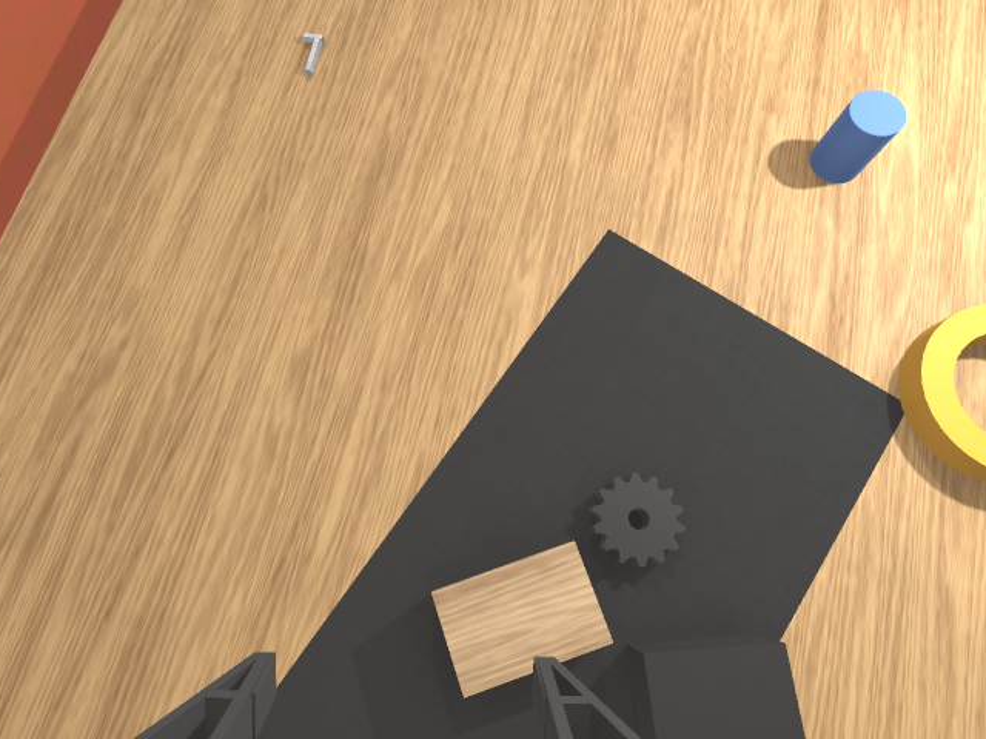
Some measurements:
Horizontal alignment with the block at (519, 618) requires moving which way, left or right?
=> Right.
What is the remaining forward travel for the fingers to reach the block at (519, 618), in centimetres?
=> ~18.5 centimetres.
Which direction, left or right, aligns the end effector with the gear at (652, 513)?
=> Right.
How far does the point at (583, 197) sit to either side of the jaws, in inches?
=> Right: 4.4 inches.
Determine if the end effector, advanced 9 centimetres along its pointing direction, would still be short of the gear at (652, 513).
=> Yes.
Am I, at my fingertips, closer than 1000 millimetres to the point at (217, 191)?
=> Yes.
